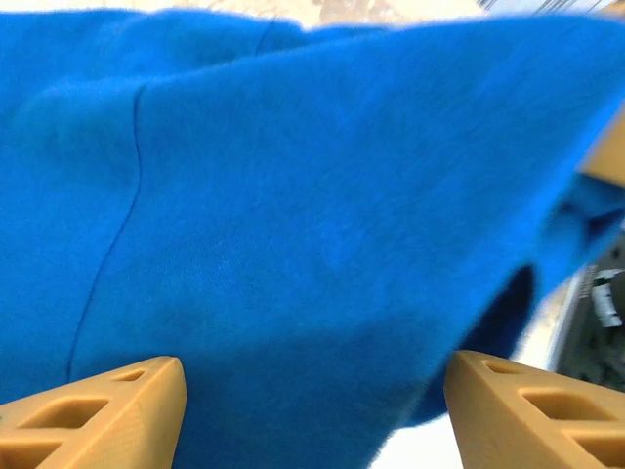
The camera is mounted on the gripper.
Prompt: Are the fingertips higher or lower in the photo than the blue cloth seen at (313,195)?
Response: lower

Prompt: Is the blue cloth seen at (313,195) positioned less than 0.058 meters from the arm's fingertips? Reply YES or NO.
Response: YES

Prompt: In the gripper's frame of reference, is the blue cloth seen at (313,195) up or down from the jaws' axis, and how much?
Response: 0.042 meters up

